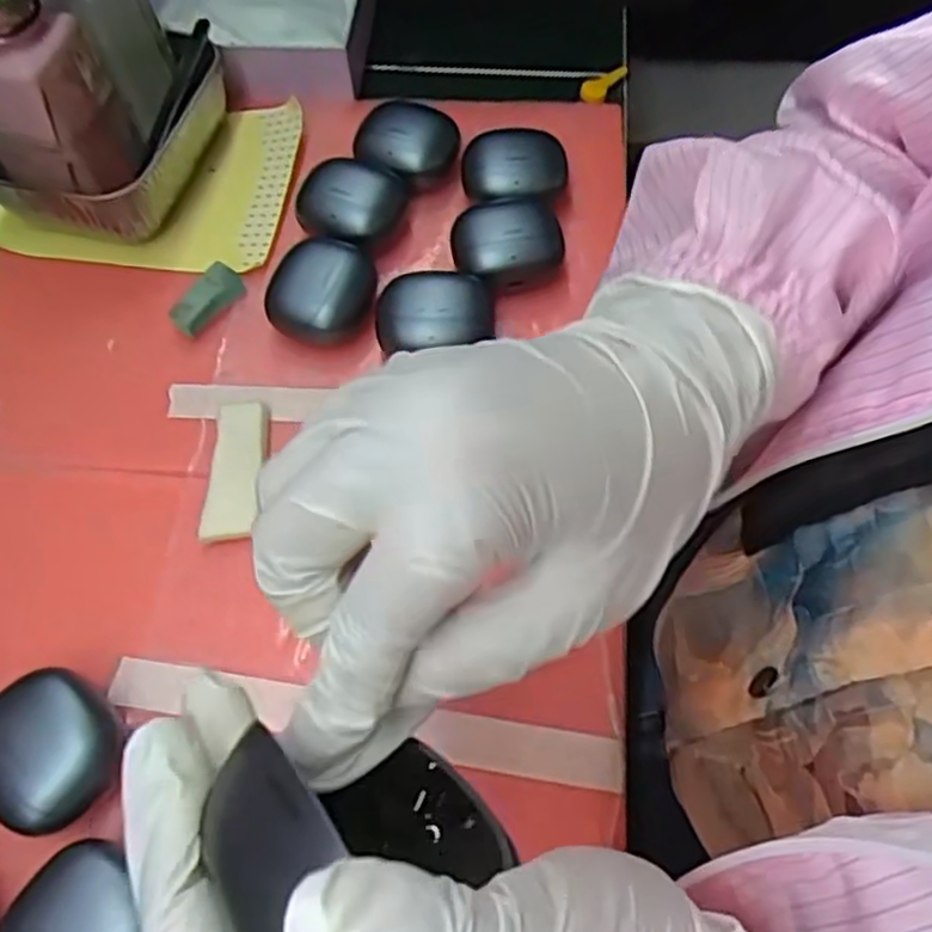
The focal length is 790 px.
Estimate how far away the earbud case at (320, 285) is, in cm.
39.9
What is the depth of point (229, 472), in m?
0.361
